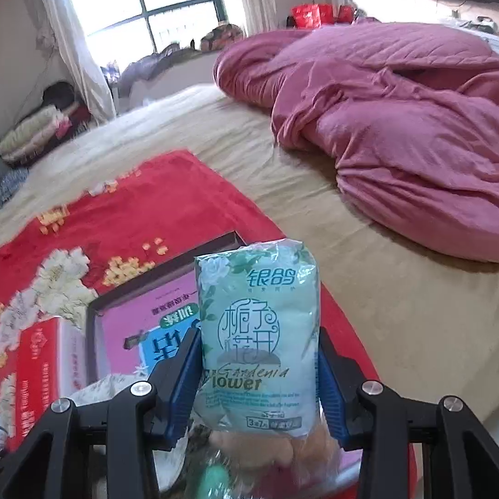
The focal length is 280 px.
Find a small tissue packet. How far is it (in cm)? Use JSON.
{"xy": [259, 293], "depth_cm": 10.5}
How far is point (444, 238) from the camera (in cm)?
28.1
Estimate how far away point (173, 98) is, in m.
1.394
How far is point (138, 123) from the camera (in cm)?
114.5
